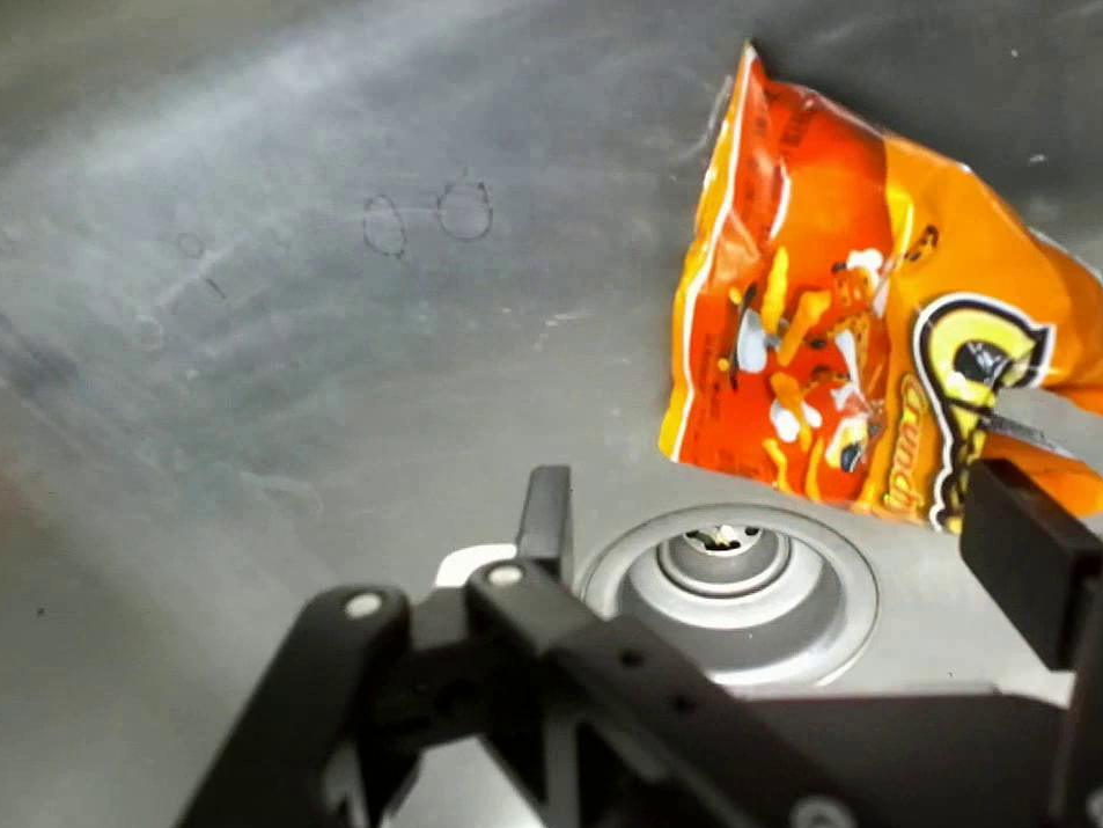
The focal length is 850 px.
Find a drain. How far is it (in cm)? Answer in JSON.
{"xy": [740, 577], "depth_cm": 35.8}
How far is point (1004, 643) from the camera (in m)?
0.33
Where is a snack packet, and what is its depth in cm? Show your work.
Pixel: (879, 302)
Edge pixels: (866, 512), (965, 165)
Size in the image = sqrt((965 - 866)**2 + (512 - 165)**2) = 361 px
Actual size ~ 7.6 cm
Distance from the camera = focal length * actual size / size in the image = 850 * 7.6 / 361 = 17.9 cm
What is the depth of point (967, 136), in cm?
21.3
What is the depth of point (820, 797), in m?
0.07
